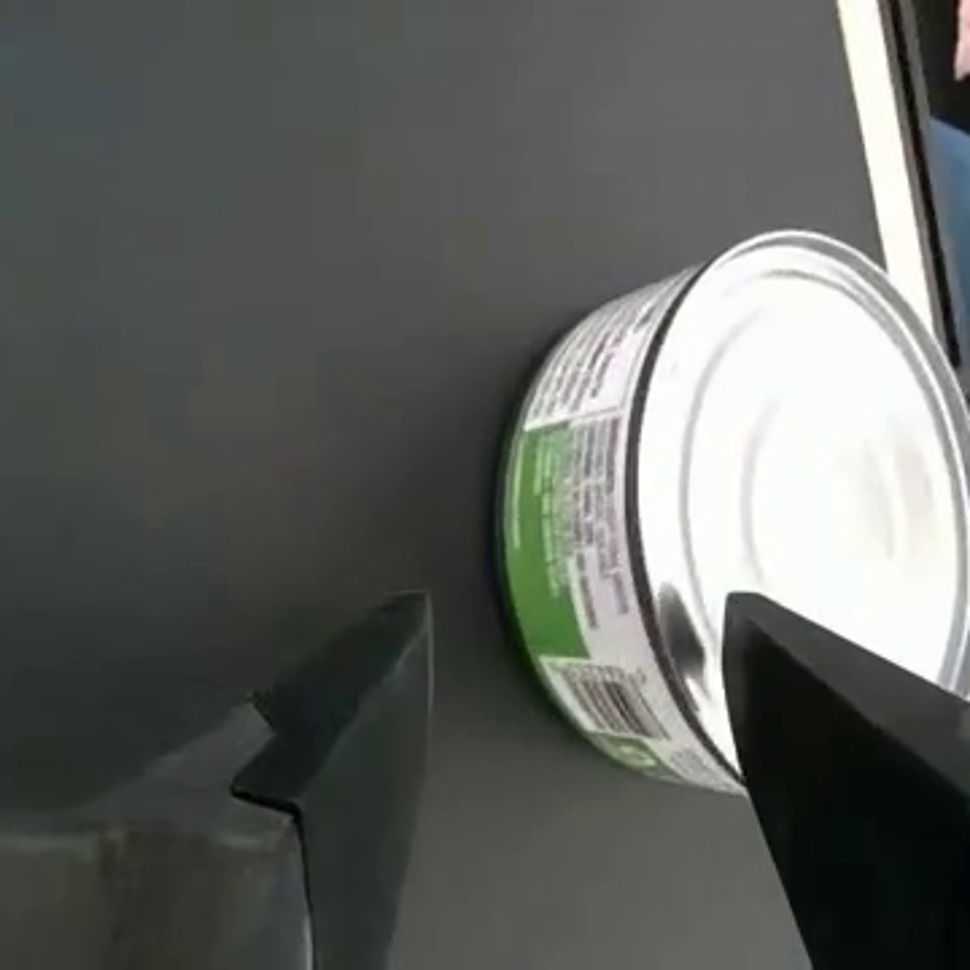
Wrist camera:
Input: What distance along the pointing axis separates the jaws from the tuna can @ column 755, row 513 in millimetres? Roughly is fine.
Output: 18 mm.
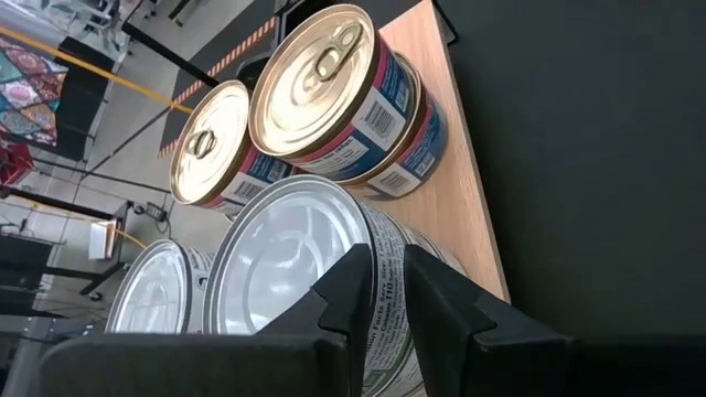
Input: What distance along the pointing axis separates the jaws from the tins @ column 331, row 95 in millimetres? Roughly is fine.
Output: 73 mm.
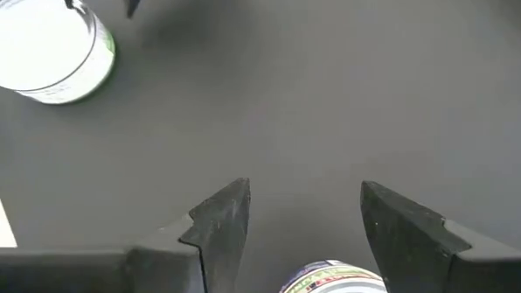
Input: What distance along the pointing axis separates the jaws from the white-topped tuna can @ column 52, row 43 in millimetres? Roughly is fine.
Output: 122 mm.
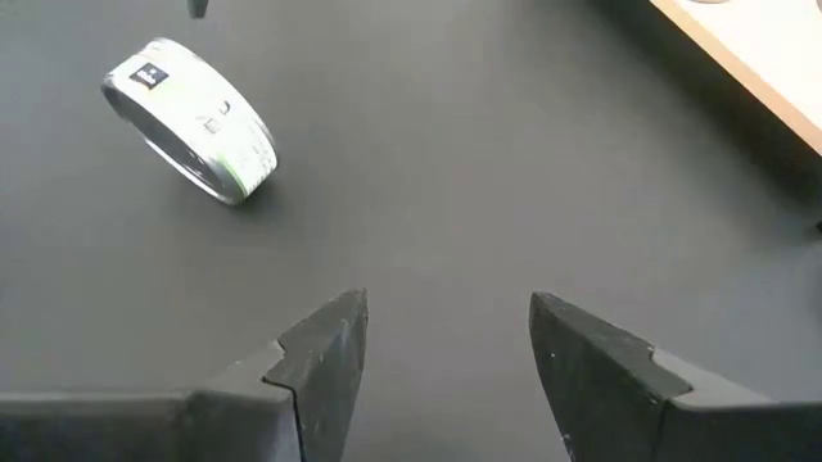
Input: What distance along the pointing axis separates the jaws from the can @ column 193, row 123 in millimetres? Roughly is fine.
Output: 88 mm.
